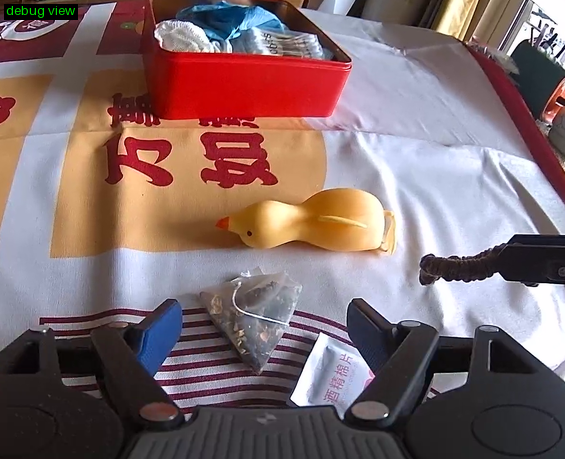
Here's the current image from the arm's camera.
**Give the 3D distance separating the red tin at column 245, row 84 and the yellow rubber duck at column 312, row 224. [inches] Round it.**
6

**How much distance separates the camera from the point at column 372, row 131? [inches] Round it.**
14

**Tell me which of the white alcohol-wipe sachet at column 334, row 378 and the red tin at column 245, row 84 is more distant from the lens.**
red tin

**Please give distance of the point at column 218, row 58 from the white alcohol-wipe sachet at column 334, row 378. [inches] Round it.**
9

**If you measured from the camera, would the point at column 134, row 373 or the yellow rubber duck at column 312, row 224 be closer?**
point at column 134, row 373

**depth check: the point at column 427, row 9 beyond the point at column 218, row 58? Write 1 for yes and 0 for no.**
1

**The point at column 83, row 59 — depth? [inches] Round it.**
12

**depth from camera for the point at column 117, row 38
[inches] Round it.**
14

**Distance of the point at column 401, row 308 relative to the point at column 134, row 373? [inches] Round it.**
8

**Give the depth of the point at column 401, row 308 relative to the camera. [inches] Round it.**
9

